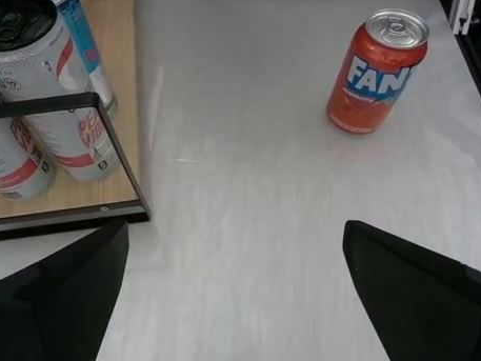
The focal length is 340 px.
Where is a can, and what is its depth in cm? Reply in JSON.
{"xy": [389, 43], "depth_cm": 29.3}
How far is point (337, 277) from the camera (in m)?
0.313
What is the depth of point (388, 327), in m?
0.084
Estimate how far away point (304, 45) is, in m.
0.468
